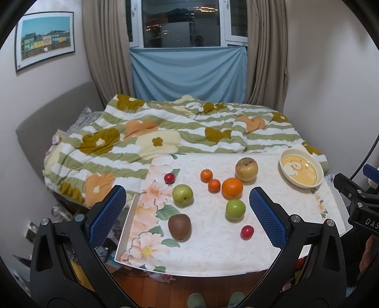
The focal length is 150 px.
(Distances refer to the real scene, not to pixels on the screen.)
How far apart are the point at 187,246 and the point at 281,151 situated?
1.713 feet

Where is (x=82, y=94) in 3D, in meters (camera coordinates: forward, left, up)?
(1.143, 1.101, 0.525)

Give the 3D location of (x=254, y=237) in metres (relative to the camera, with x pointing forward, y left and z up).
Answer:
(0.274, -0.159, -0.221)

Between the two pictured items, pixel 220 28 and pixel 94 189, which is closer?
pixel 94 189

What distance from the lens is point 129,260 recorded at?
0.228 meters

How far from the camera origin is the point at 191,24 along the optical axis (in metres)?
1.185

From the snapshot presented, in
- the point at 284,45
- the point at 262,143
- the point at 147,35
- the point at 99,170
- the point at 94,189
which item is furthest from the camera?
the point at 147,35

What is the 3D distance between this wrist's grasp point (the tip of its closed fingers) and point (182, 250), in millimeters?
244

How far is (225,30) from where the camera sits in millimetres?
1167

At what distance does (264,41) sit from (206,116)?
38.85 inches

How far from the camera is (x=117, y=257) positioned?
0.224 meters

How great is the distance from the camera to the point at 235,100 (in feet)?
5.431

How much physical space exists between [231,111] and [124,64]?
1.165m

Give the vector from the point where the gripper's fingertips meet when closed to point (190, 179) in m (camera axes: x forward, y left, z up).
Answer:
(0.309, -0.006, -0.072)

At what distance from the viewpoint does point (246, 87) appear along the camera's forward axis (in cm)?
146.3

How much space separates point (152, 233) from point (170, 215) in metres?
0.068

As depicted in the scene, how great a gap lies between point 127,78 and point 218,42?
1.059 metres

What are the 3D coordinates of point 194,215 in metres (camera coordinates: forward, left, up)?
(0.342, -0.015, -0.179)

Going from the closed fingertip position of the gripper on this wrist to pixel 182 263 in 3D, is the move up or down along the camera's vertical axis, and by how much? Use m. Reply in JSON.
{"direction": "down", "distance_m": 0.222}

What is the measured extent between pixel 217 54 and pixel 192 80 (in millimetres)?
412

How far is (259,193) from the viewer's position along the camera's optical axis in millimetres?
96

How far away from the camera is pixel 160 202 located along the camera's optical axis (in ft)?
1.236

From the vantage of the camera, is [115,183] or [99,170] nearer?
[115,183]

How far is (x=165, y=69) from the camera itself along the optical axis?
1469mm

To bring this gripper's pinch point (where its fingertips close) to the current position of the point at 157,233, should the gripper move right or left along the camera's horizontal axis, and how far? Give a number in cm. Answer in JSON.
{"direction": "left", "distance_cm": 7.6}

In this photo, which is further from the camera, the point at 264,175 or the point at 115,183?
the point at 115,183

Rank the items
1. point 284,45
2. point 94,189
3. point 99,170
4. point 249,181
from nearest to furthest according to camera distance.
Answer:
point 249,181, point 94,189, point 99,170, point 284,45
